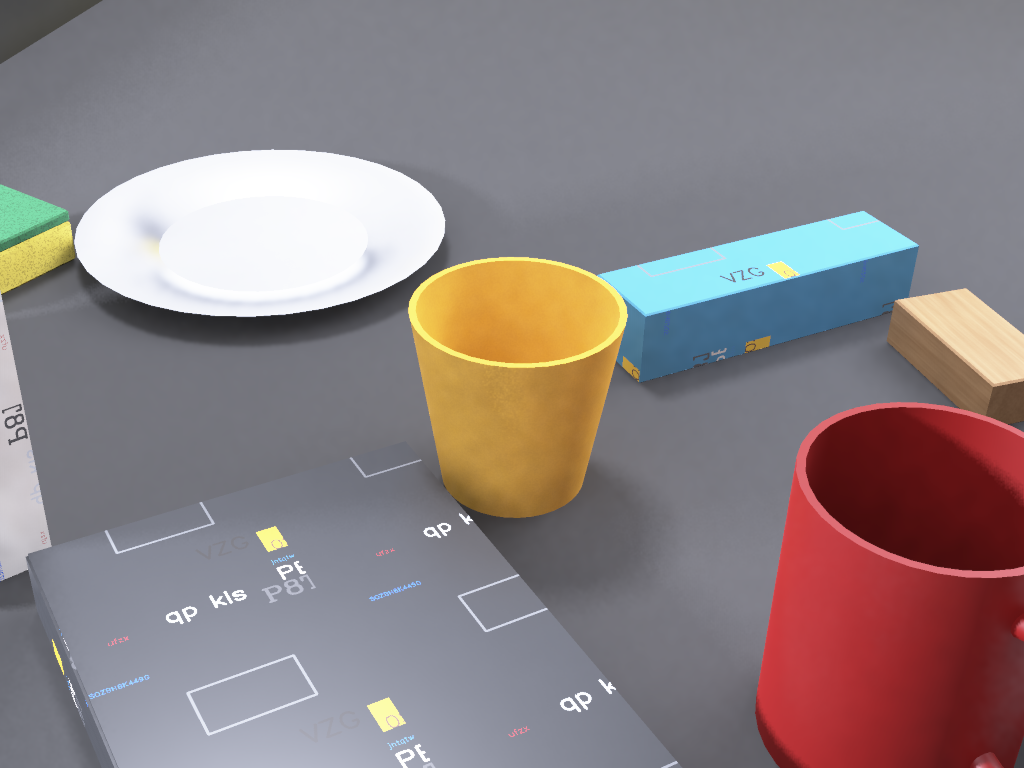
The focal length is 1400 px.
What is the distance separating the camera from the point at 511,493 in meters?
0.587

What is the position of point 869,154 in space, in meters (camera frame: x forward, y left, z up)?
(0.927, -0.236, 0.152)

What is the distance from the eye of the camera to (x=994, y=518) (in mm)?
487

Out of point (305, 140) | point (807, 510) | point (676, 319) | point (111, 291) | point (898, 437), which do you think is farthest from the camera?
point (305, 140)

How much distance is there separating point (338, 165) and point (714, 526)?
380 millimetres

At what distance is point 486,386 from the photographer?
54.9 cm

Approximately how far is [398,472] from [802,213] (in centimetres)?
38.0

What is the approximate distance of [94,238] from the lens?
2.532 feet

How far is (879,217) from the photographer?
2.783 ft

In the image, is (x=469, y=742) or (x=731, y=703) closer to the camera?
(x=469, y=742)

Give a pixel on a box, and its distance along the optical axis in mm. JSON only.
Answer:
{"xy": [759, 292], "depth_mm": 695}

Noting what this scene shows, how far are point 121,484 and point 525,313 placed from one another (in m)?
0.191

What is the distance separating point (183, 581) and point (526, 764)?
0.151m

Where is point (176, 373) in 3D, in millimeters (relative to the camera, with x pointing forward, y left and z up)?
(685, 164, 5)

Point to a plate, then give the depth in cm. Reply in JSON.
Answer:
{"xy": [259, 233], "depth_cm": 80.2}

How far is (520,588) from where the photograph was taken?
51.8 centimetres

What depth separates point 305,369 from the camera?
69.1cm

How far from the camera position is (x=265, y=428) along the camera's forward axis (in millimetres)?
648

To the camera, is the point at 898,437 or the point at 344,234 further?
the point at 344,234
